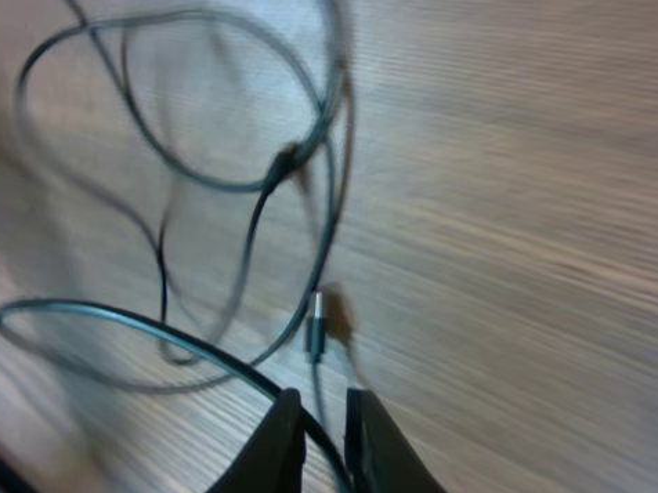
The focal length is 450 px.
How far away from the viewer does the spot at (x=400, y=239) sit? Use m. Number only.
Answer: 0.200
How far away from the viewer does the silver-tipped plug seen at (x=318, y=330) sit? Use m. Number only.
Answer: 0.224
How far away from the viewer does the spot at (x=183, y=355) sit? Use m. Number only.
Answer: 0.286
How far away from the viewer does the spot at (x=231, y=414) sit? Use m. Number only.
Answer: 0.274
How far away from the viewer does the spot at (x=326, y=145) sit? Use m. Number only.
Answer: 0.209
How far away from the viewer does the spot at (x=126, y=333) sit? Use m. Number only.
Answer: 0.311
